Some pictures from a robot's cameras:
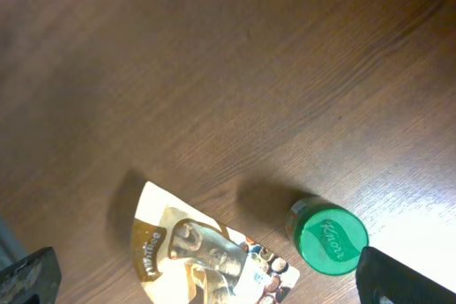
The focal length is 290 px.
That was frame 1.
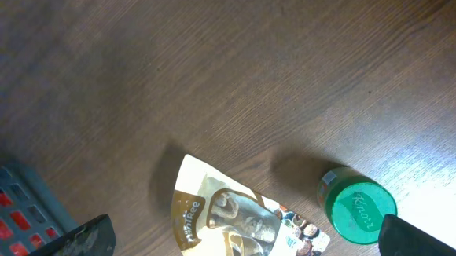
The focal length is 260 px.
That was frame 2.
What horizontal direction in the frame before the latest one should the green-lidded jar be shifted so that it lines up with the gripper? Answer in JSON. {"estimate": "left"}
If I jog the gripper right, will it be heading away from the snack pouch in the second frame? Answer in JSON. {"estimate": true}
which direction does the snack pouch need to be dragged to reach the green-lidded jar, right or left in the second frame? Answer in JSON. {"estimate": "right"}
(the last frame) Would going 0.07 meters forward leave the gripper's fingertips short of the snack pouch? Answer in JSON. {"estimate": true}
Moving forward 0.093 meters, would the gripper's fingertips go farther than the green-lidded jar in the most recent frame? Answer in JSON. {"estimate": false}
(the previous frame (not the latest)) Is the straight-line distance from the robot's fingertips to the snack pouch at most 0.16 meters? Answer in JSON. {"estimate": false}
